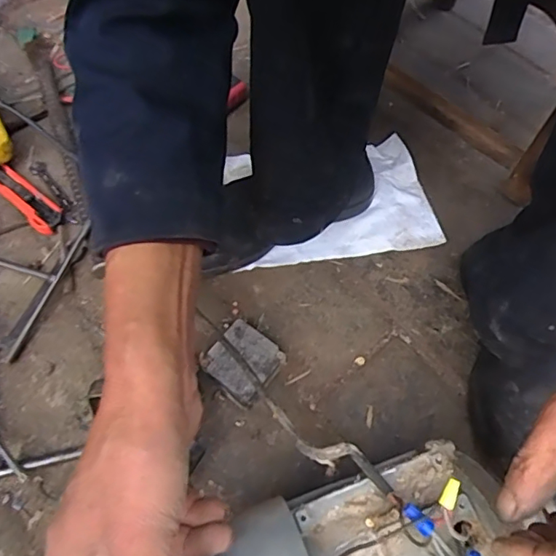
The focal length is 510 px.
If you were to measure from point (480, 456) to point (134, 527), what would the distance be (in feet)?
1.124

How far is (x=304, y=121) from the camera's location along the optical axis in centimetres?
36.5

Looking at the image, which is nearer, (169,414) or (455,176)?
(169,414)

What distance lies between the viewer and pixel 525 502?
0.893 feet

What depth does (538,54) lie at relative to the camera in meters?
0.820

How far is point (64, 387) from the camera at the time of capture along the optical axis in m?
0.508

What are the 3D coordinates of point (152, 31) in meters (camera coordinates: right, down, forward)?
(-0.071, -0.139, 0.279)

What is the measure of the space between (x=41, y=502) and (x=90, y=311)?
0.600 feet

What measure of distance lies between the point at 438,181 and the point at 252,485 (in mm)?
435

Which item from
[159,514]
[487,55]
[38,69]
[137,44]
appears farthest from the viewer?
[487,55]

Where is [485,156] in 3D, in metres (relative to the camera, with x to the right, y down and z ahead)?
(0.283, -0.167, 0.679)

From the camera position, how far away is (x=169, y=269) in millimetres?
288

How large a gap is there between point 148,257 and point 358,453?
20.2cm

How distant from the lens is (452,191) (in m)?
0.655

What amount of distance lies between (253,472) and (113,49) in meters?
0.366

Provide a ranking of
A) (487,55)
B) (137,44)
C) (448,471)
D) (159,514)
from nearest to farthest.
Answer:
(159,514) → (137,44) → (448,471) → (487,55)

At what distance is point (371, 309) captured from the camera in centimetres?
56.1

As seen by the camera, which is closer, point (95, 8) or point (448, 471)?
point (95, 8)

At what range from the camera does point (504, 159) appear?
64.1 cm

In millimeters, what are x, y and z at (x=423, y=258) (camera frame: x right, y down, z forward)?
(174, -24, 602)

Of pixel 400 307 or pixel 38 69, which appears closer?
pixel 400 307

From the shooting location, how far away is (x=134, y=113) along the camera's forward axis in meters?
0.284

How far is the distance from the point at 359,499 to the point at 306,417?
0.159 m
